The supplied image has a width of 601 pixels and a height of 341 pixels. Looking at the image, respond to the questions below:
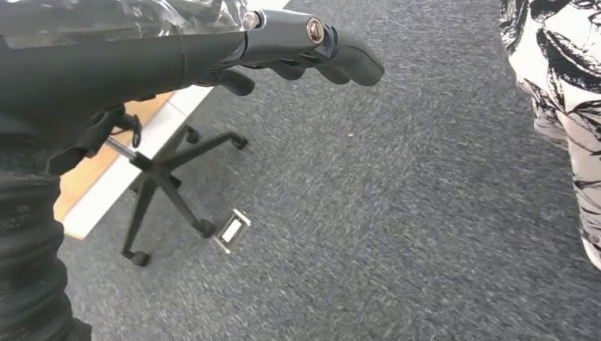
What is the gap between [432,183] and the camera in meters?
0.635

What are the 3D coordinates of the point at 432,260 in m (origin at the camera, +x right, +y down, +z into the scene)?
(0.226, 0.154, 0.577)

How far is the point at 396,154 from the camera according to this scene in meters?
0.701

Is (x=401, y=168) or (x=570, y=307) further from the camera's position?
(x=401, y=168)

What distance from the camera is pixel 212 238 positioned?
34.67 inches

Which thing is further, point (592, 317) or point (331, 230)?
point (331, 230)

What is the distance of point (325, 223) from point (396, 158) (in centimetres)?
20.3

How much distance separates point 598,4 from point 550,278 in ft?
1.403

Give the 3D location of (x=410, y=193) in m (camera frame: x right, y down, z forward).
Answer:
(0.212, 0.044, 0.650)

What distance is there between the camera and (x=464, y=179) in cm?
60.6

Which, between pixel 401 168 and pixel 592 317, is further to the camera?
pixel 401 168

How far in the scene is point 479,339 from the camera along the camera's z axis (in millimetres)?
494

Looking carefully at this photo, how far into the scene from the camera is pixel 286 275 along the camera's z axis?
2.369 feet

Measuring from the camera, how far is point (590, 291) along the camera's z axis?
0.449 meters

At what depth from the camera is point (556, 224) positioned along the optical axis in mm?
503

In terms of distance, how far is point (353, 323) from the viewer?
60.5cm

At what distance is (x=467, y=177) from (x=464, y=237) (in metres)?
0.110

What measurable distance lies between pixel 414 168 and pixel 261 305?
1.411 ft

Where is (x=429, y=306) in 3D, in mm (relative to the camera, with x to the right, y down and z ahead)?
(211, 221, 550)

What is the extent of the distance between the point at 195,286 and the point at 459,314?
2.001 ft

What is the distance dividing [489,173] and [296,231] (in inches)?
15.77
